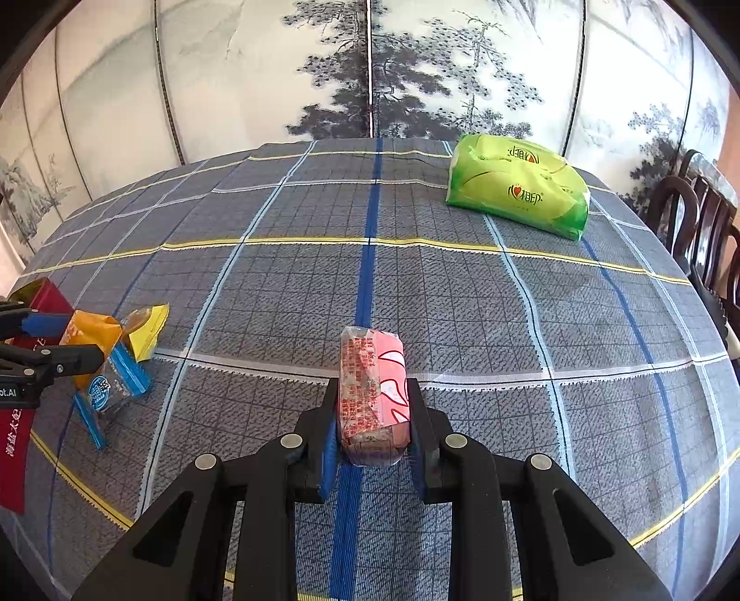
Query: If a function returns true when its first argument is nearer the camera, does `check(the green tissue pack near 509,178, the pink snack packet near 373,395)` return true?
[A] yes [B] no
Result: B
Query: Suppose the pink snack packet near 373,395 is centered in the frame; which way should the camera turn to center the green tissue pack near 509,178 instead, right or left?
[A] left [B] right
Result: B
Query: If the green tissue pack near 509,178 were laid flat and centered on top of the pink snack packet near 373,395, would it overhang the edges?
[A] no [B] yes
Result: B
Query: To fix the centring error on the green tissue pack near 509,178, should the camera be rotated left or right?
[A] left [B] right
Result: B
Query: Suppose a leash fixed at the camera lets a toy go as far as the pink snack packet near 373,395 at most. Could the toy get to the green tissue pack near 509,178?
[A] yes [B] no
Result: B
